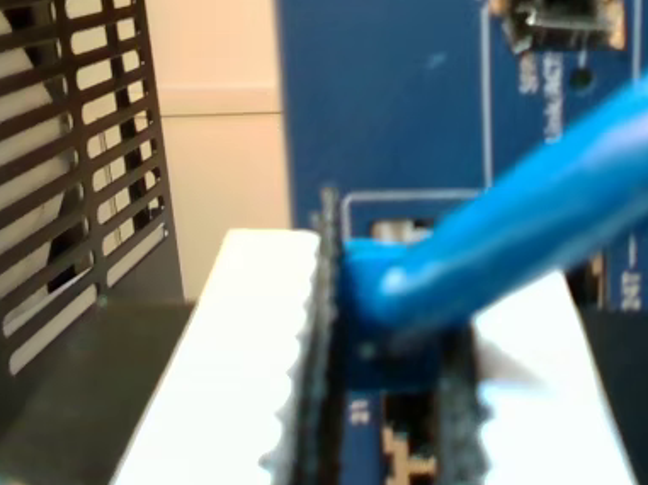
Q: Between the surface at (131, 336) and the surface at (53, 92), which is at greater depth?
A: the surface at (53, 92)
Q: Compute the depth of the surface at (517, 152) in camera coordinates. (Unit: centimeters) Spell it out.
A: eleven centimetres
Q: Quick sanity check: the surface at (461, 36) more than 30 centimetres out from the camera?
A: no
Q: Please tell me the depth of the surface at (22, 74) as seen from the camera. (Unit: centimeters) Spell it out.
A: thirty-nine centimetres
